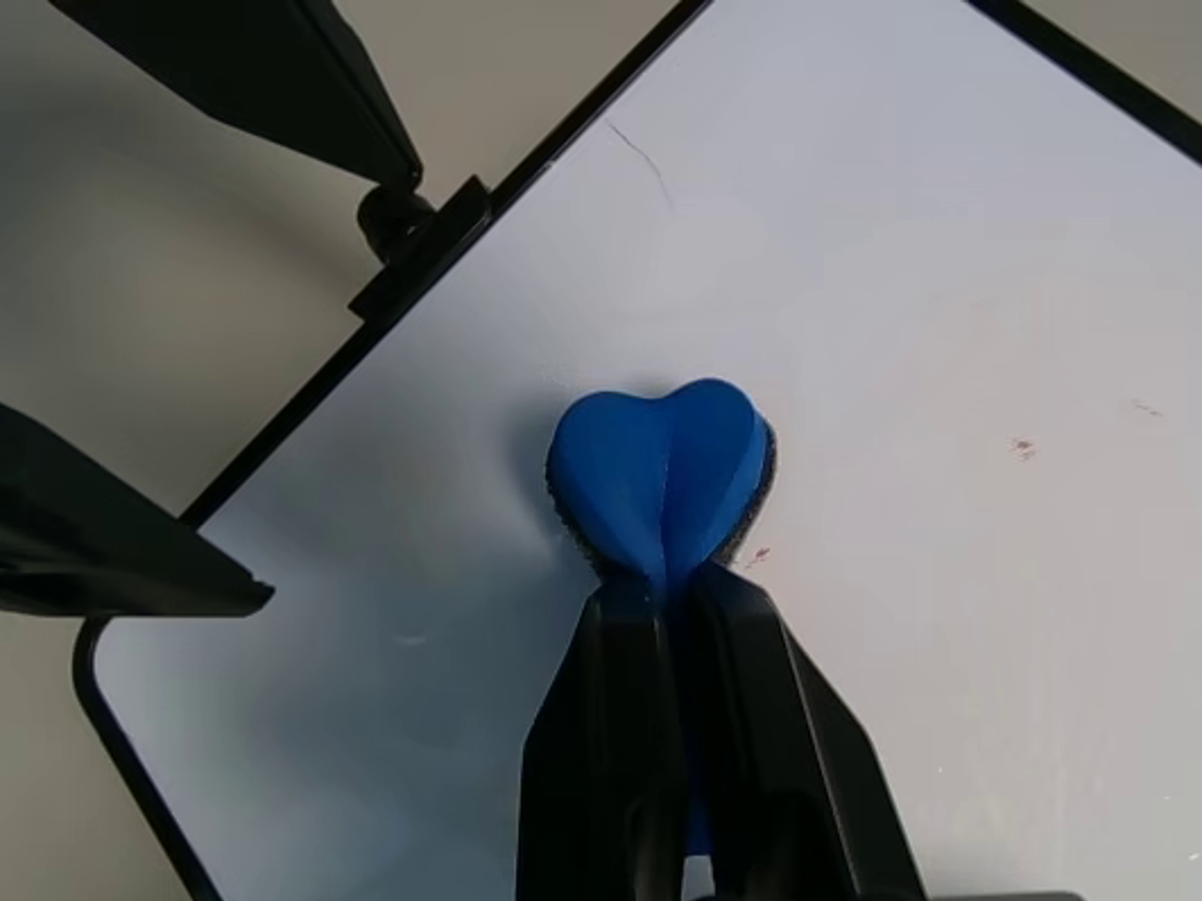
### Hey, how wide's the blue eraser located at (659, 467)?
roughly 1.4 inches

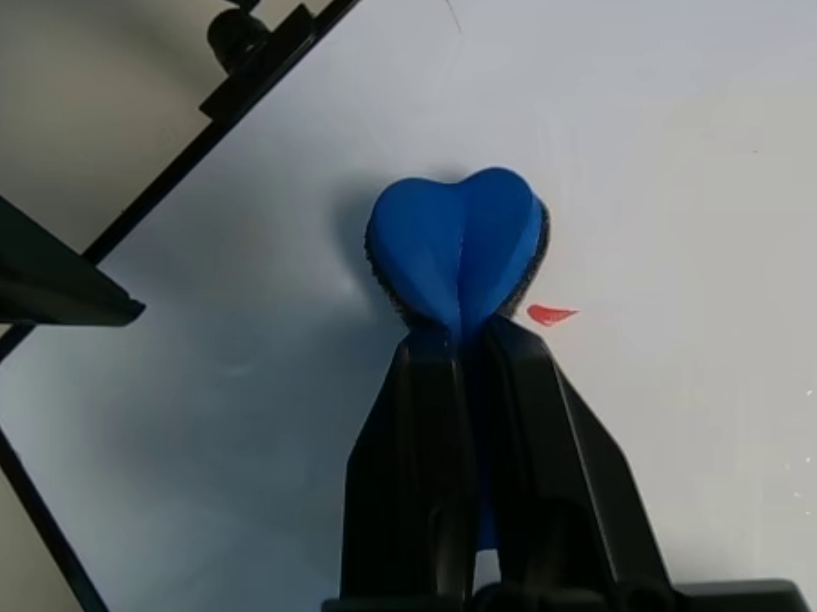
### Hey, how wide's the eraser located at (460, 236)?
roughly 1.3 inches

